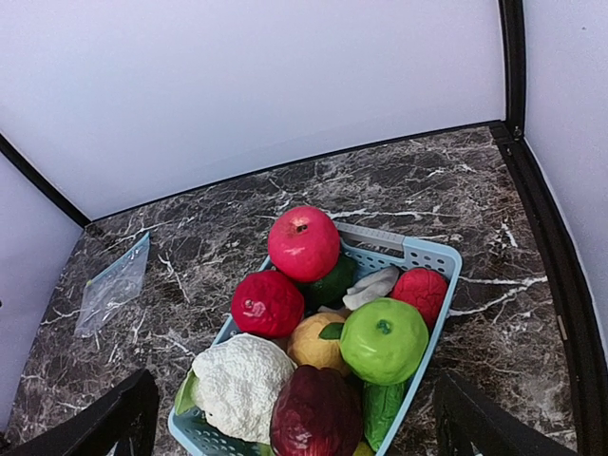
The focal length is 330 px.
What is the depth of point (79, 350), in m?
0.55
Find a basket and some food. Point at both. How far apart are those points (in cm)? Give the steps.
Basket: at (201, 439), depth ~ 28.9 cm
Food: at (302, 237), depth ~ 31.5 cm
Gap across the image ~ 24.1 cm
Depth gap = 31.5 - 28.9 = 2.6 cm
Straight-line distance = sqrt(gap across the image**2 + depth gap**2) = sqrt(24.1**2 + 2.6**2) = 24.2 cm
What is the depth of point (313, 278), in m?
0.33
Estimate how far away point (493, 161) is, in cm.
42.5
